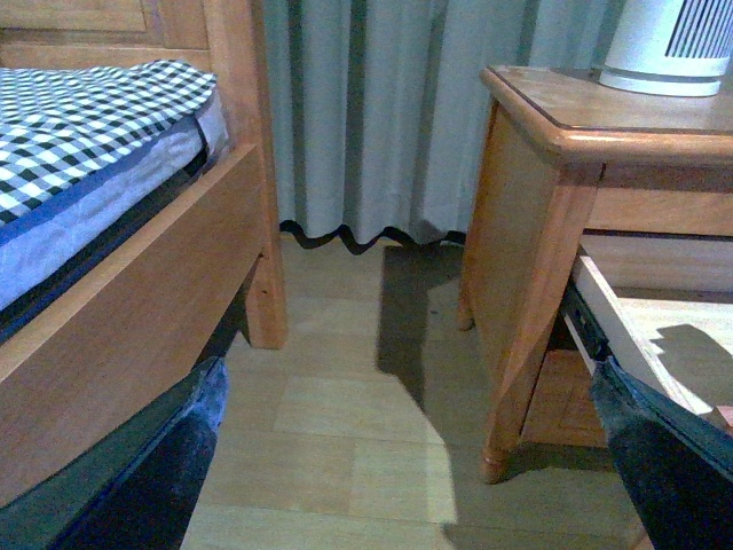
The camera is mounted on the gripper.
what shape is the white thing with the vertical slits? it's round, like an upright cylinder.
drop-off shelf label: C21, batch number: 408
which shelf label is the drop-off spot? shelf C21
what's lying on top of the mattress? a checkered cloth
Determine whether the point at <546, 277> is positioned farther from the camera than the point at <44, 325>. yep
Give the depth of the point at <173, 244> relative to the camera. Measure in inches. around 16.2 inches
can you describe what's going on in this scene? it's a bedroom corner with a wooden bed on the left and a wooden nightstand with an open drawer on the right. a grey-blue curtain hangs at the back over a light floor, and a white slatted object stands on the nightstand. dark blue gripper fingers poke in from the bottom corners.
From where this photo was taken, how far away is the point at <155, 446>? Measure in inches. around 2.9 inches
